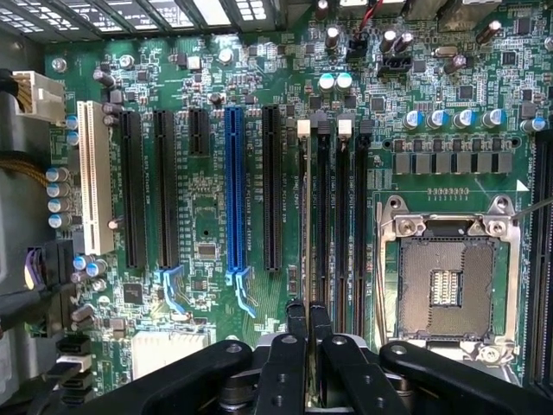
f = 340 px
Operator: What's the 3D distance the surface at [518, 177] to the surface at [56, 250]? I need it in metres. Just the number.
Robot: 0.259
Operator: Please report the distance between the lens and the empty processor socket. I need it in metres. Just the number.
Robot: 0.186
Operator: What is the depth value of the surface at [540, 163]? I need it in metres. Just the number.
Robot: 0.174
